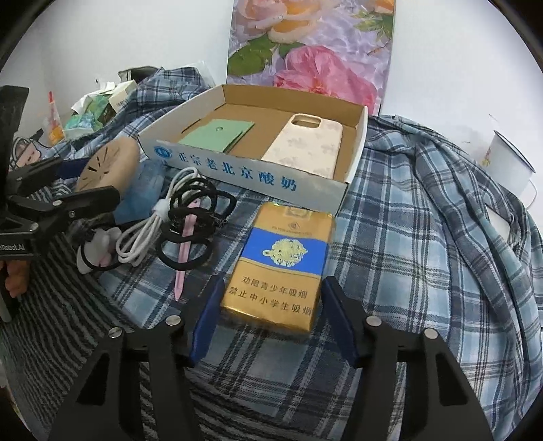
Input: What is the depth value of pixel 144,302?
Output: 12.1 centimetres
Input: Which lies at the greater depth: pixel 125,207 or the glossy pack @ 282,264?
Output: Pixel 125,207
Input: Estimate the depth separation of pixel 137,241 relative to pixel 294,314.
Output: 3.1 centimetres
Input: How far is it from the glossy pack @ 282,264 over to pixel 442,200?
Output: 17.7 centimetres
